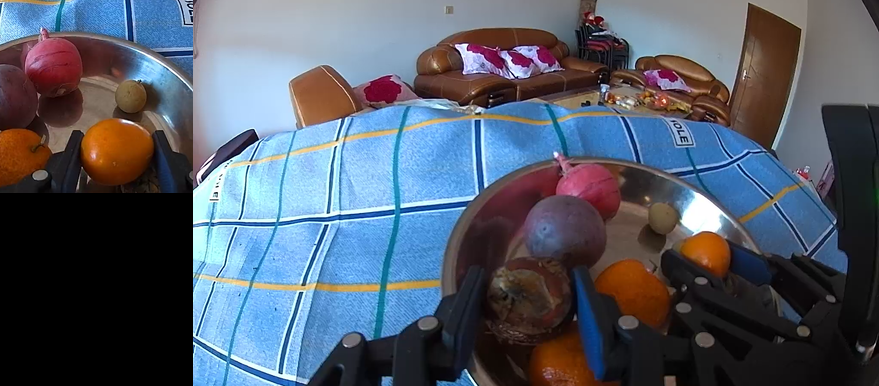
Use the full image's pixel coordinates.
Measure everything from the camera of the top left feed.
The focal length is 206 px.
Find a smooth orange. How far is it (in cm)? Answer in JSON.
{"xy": [116, 156], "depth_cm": 9.2}
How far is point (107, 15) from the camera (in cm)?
21.6
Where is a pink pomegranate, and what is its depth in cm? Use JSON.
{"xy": [53, 66], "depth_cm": 15.6}
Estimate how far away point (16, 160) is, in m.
0.096
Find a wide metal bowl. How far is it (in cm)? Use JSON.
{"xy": [184, 83], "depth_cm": 15.8}
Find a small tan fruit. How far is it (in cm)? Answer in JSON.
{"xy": [130, 96], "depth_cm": 16.6}
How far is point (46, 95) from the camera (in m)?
0.170
